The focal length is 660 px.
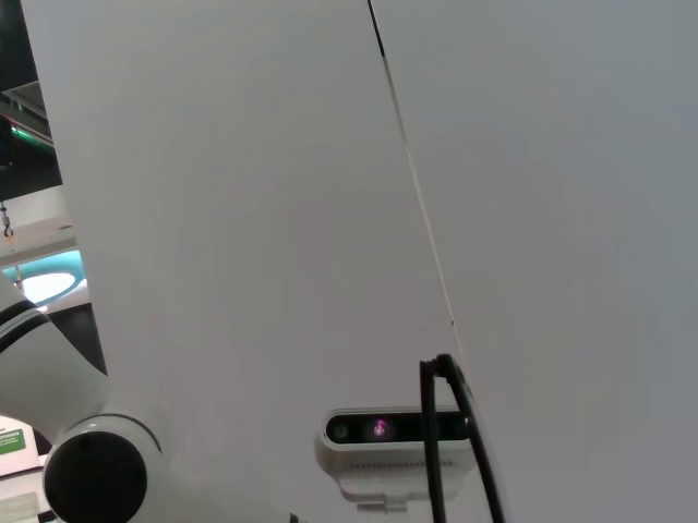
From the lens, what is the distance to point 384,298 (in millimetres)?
707

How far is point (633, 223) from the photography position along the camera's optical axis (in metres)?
0.680

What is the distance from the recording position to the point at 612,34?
0.667 meters

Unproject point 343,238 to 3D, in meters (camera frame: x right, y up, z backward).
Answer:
(-0.014, 0.027, -0.708)

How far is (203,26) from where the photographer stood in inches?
28.08

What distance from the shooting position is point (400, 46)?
69.0cm

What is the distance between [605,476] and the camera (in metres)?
0.701

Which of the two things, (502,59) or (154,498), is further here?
(502,59)

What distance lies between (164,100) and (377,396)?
1.289 ft

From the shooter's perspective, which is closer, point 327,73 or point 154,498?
point 154,498

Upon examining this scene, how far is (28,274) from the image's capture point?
11.164ft

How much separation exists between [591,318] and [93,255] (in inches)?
21.00

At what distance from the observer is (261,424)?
2.339 ft

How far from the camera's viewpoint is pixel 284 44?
0.706m

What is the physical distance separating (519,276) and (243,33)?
0.390m

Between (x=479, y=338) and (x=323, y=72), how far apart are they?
1.072 ft

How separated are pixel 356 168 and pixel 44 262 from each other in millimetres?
3121

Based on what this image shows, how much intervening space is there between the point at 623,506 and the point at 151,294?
0.549m

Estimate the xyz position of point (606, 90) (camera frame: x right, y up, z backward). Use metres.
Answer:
(0.253, 0.174, -0.672)

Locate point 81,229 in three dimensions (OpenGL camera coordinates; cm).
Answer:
(-29.8, 3.7, -72.2)
